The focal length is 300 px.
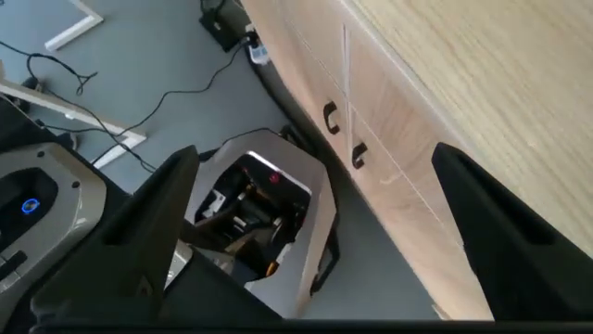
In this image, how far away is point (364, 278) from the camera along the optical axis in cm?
102.8

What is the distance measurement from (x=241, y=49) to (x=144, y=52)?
413mm

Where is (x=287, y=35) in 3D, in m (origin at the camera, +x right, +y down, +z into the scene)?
(-0.009, -0.140, 0.319)

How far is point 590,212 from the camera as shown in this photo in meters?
0.155

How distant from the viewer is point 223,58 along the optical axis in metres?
1.153

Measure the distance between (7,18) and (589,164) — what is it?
1.992 meters

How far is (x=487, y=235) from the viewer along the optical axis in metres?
0.088

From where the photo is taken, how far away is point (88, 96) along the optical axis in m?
1.231

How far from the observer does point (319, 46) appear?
0.253 m

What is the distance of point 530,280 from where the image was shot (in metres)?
0.072

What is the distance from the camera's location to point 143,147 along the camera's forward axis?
1151 millimetres

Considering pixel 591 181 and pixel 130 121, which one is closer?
pixel 591 181

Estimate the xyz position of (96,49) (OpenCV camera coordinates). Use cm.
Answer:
(-84.6, -49.9, 126.0)

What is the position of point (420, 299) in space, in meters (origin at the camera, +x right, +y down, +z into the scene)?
(0.412, 0.439, 1.001)

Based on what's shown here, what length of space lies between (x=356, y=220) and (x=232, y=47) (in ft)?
2.611

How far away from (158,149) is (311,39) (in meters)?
1.036

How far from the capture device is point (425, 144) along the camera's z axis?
0.195 metres

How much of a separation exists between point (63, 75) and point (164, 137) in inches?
22.34

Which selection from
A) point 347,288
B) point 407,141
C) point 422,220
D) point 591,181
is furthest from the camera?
point 347,288

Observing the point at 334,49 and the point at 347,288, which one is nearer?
the point at 334,49

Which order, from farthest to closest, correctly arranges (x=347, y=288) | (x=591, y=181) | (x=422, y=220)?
1. (x=347, y=288)
2. (x=422, y=220)
3. (x=591, y=181)

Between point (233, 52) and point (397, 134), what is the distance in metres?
1.064
